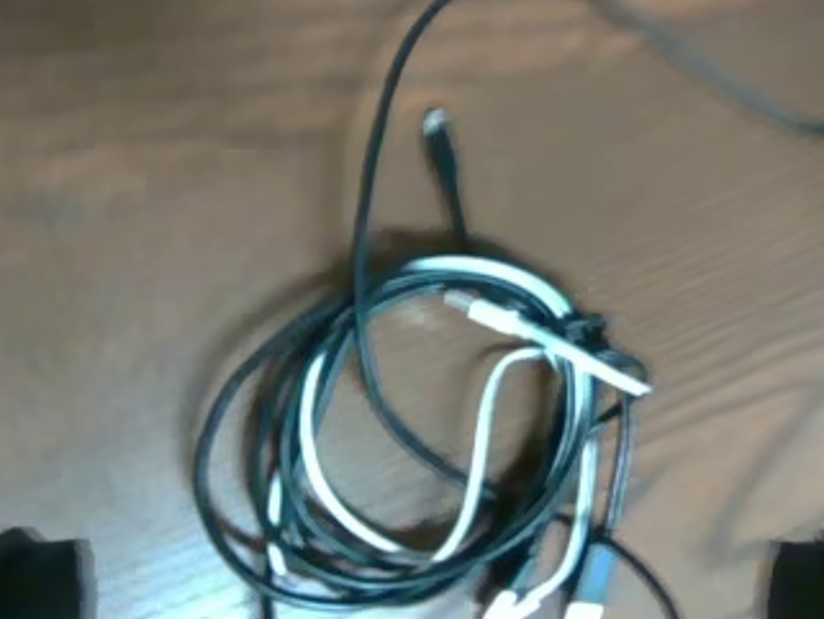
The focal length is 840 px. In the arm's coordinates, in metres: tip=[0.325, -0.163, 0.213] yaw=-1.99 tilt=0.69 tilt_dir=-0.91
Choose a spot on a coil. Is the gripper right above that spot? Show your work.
Coil: at (424, 437)
Going straight down, the gripper lands at: (210, 457)
Offset right in the picture ≈ 0.084 m
Offset up in the picture ≈ 0.006 m
Picture right, in the arm's axes = (cos(yaw), sin(yaw)) = (cos(-1.99), sin(-1.99)) = (-0.407, -0.913)
Picture up, in the arm's axes = (-sin(yaw), cos(yaw)) = (0.913, -0.407)
Move = offset right × picture right + offset up × picture up = 0.084 × (-0.407, -0.913) + 0.006 × (0.913, -0.407) = (-0.029, -0.079) m
Target = tip + move = (0.325, -0.163) + (-0.029, -0.079) = (0.296, -0.242) m
Length of the move = √((-0.029)² + (-0.079)²) = 0.084 m
Lined up (within 0.02 m)? 0.084 ≥ 0.02, so no
